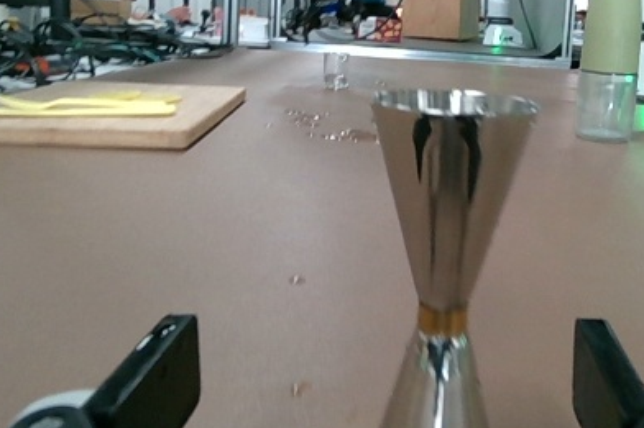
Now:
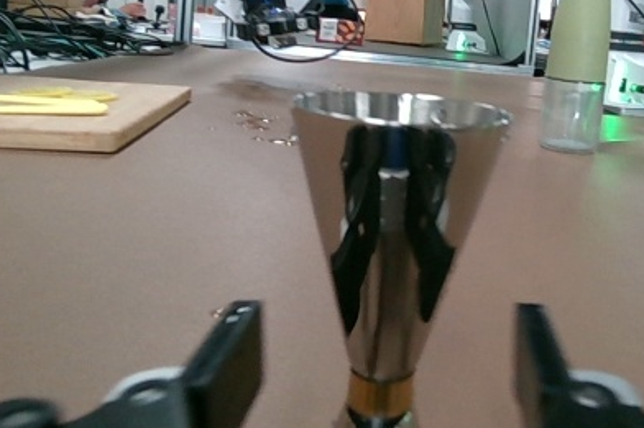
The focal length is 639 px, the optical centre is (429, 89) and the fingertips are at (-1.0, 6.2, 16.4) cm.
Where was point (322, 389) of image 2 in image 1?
[387, 339]
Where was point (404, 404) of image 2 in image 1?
[461, 330]
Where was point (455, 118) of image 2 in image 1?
[496, 109]
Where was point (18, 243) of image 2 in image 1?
[119, 227]
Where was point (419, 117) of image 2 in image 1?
[467, 109]
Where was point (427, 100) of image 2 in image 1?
[472, 95]
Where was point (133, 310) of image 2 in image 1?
[224, 279]
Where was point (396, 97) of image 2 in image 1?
[448, 93]
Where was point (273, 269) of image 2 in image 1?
[337, 246]
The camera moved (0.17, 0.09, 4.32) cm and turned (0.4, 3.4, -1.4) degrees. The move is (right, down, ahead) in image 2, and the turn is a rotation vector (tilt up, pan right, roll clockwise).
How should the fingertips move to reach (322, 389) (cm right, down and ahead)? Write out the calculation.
Match in image 1: (387, 339)
Lens distortion: small
Corrected for the turn = (387, 339) rotated by (-0.4, -3.4, 1.4) degrees = (342, 344)
Shift in y = 344 - 389 = -45 px
Pixels from centre = 344 - 89 = 255 px
Depth = (focal length · move down - pixels from centre · move ahead) / shift = (639 · 0.09 - 255 · 4.32) / (-45) = (57.51 - 1101.6) / (-45) = -1044.09 / (-45) = 23.2 cm
Right of the camera ≈ -3.9 cm
Down from the camera ≈ 11.0 cm
From the fingertips = (right, down, depth) - fingertips = (-3.9, 11.0, 23.2) - (-1.0, 6.2, 16.4) = (-2.9, 4.8, 6.8) cm
Would the fingertips close on that exact spot? no
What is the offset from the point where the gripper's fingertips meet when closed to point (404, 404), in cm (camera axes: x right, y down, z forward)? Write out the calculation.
Match in image 1: (461, 330)
Lens distortion: small
Corrected for the turn = (461, 330) rotated by (-0.4, -3.4, 1.4) degrees = (417, 335)
Shift in y = 335 - 404 = -69 px
Pixels from centre = 335 - 89 = 246 px
Depth = (focal length · move down - pixels from centre · move ahead) / shift = (639 · 0.09 - 246 · 4.32) / (-69) = (57.51 - 1062.72) / (-69) = -1005.21 / (-69) = 14.6 cm
Right of the camera = (x - centre x) · depth / focal length = (404 - 429) · 14.6 / 639 = -0.6 cm
Down from the camera = (y - centre y) · depth / focal length = (404 - 89) · 14.6 / 639 = 7.2 cm
From the fingertips = (right, down, depth) - fingertips = (-0.6, 7.2, 14.6) - (-1.0, 6.2, 16.4) = (0.4, 1.0, -1.8) cm
Would the fingertips close on that exact spot? yes
